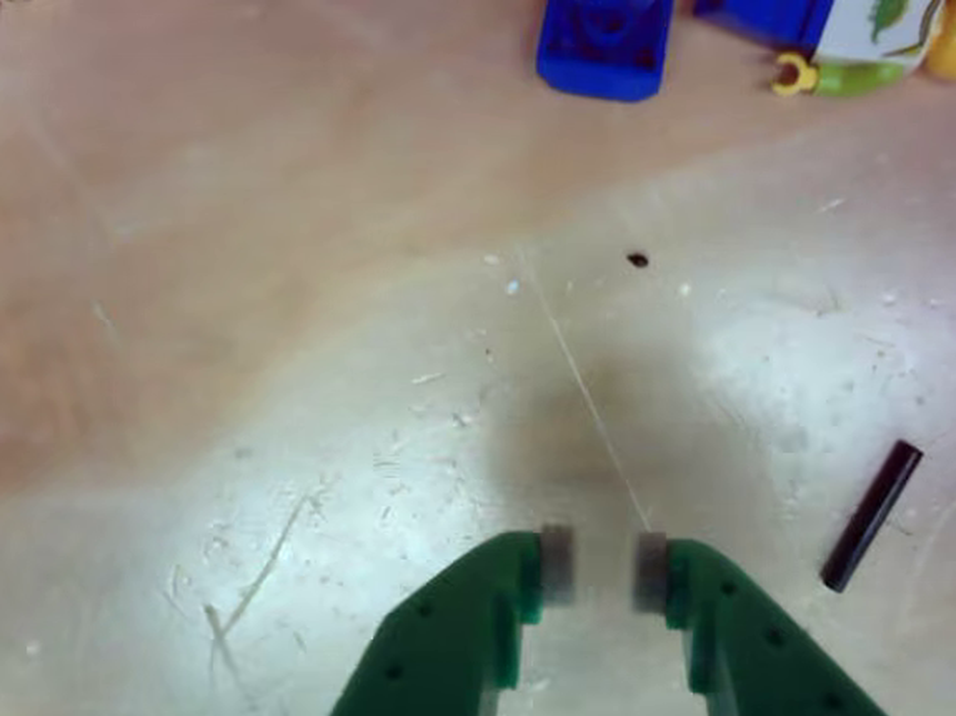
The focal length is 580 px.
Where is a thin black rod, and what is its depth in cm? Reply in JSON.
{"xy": [870, 515], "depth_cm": 14.2}
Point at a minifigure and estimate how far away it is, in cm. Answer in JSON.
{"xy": [910, 34], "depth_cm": 12.2}
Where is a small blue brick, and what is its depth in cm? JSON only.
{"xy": [605, 40], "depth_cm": 12.5}
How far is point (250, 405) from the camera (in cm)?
14.4
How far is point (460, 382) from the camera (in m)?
0.141
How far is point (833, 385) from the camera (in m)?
0.138
